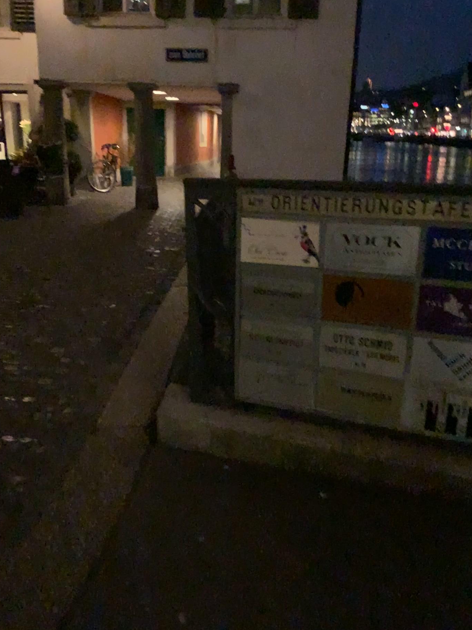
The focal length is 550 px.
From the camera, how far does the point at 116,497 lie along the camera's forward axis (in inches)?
86.6

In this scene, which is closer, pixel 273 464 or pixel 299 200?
pixel 299 200

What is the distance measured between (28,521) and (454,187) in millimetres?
1980

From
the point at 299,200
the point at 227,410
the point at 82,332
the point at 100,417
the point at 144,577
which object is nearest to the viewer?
the point at 144,577

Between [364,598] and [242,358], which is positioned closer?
[364,598]

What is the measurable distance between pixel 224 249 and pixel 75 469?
133 centimetres

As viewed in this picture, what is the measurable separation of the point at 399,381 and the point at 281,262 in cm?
64

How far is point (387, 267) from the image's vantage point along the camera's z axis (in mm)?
1999

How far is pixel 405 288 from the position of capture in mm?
1990

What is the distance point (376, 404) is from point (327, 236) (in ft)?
2.27

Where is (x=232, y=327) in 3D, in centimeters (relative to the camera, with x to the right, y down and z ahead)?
(-2, 5, 240)

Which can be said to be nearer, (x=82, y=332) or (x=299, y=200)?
(x=299, y=200)

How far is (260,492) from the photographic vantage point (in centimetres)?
218

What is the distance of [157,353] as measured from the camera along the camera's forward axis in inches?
145

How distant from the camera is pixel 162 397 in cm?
270

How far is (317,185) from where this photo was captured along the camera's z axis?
202 cm

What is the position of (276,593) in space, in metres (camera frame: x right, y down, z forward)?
(0.12, 0.85, 1.68)

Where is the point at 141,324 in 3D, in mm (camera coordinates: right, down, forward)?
(-755, 78, 4405)

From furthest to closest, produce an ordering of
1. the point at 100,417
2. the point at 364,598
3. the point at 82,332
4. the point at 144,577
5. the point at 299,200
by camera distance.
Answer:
1. the point at 82,332
2. the point at 100,417
3. the point at 299,200
4. the point at 144,577
5. the point at 364,598

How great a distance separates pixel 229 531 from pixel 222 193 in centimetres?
128

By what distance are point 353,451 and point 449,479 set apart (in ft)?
1.19

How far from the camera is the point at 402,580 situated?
1.72m

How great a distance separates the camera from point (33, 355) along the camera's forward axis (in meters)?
3.66
